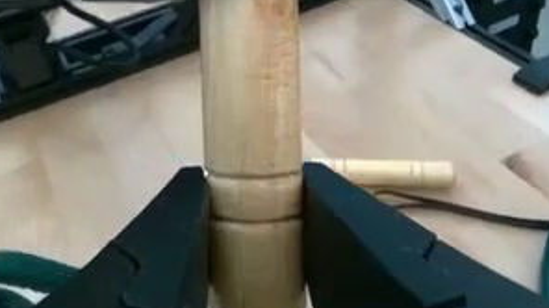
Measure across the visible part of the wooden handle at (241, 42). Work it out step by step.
Physical size ≈ 1.7 cm
Opposite edges: (200, 44), (297, 41)
Size in the image = √((297 − 200)² + (44 − 41)²) = 97 px
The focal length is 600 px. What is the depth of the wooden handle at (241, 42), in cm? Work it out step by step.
Depth = focal length × physical size ÷ size in the image = 600 × 1.7 ÷ 97 = 10.5 cm
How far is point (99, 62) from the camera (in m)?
0.558
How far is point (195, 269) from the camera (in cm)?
7.5
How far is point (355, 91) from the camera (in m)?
0.493
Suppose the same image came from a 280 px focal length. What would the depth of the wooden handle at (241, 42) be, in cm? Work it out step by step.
Depth = focal length × physical size ÷ size in the image = 280 × 1.7 ÷ 97 = 4.9 cm
